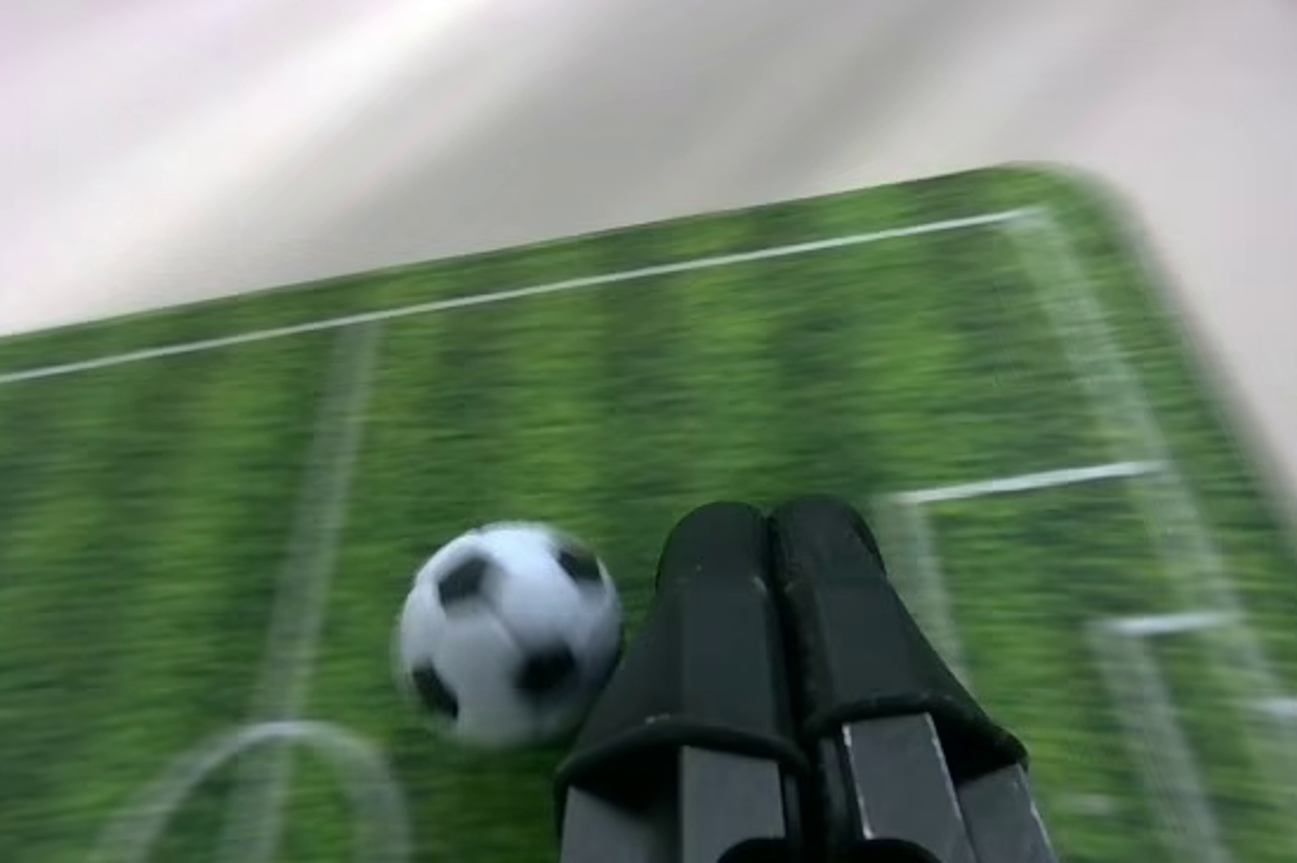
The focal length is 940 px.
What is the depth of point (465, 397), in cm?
13.6
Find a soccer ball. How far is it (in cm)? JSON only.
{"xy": [505, 630], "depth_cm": 9.0}
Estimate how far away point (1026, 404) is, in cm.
11.7
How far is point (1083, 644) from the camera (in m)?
0.097
